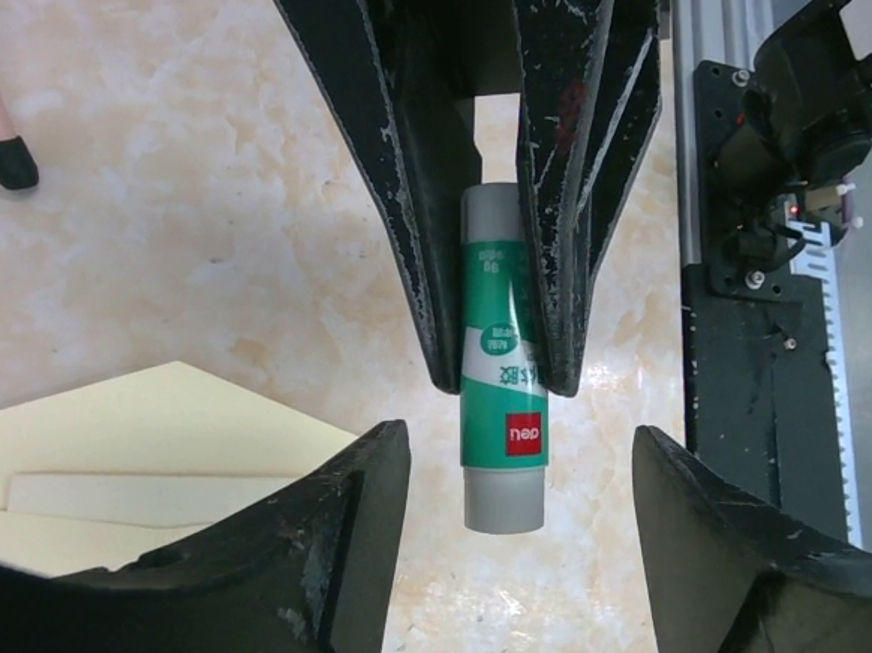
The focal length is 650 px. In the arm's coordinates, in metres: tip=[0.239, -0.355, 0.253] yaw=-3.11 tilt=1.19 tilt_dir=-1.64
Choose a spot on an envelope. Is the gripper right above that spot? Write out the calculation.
Envelope: pixel (78, 478)
Where the gripper would land: (515, 443)
Error right in the picture ≈ -0.169 m
Error up in the picture ≈ 0.013 m, ignoring height (the point only appears below the landing spot because of the viewpoint)
Picture right, in the arm's axes = (cos(yaw), sin(yaw)) = (cos(-3.11), sin(-3.11)) = (-1.000, -0.032)
Picture up, in the arm's axes = (-sin(yaw), cos(yaw)) = (0.032, -1.000)
Move = error right × picture right + error up × picture up = -0.169 × (-1.000, -0.032) + 0.013 × (0.032, -1.000) = (0.169, -0.008) m
Goal = tip + move = (0.239, -0.355) + (0.169, -0.008) = (0.408, -0.363) m
Distance to move = √(0.169² + (-0.008)²) = 0.169 m
Lined up (within 0.02 m)? 0.169 ≥ 0.02, so no
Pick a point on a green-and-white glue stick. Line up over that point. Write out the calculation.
Green-and-white glue stick: pixel (502, 390)
Where the gripper would land: (515, 443)
Error right in the picture ≈ -0.008 m
Error up in the picture ≈ 0.008 m
Picture right, in the arm's axes = (cos(yaw), sin(yaw)) = (cos(-3.11), sin(-3.11)) = (-1.000, -0.032)
Picture up, in the arm's axes = (-sin(yaw), cos(yaw)) = (0.032, -1.000)
Move = error right × picture right + error up × picture up = -0.008 × (-1.000, -0.032) + 0.008 × (0.032, -1.000) = (0.008, -0.008) m
Goal = tip + move = (0.239, -0.355) + (0.008, -0.008) = (0.247, -0.363) m
Distance to move = √(0.008² + (-0.008)²) = 0.011 m
Lined up before moving (within 0.02 m)? 0.011 < 0.02, so yes
